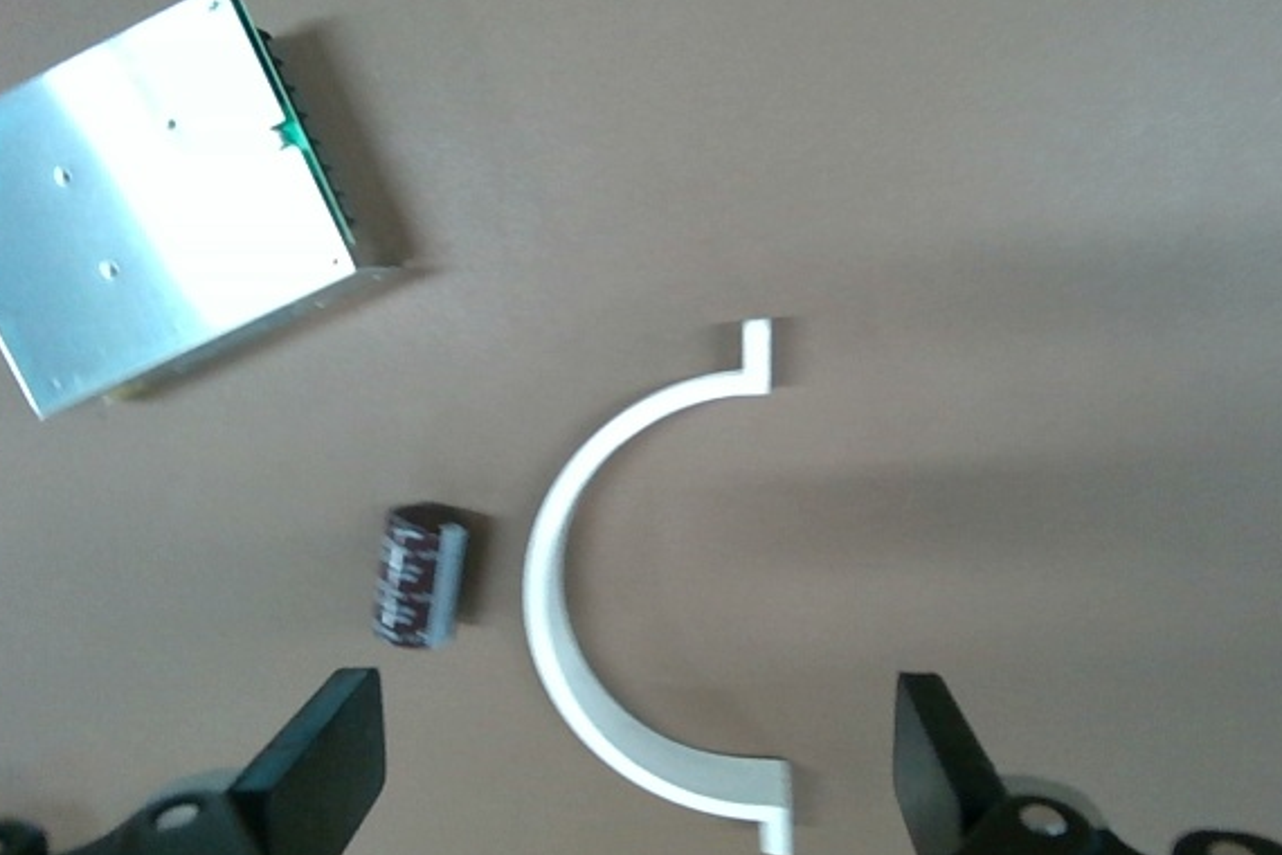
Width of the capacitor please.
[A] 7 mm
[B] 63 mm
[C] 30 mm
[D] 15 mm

C

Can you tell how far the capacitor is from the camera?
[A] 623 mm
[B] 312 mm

B

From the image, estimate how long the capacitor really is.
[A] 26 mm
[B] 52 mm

B

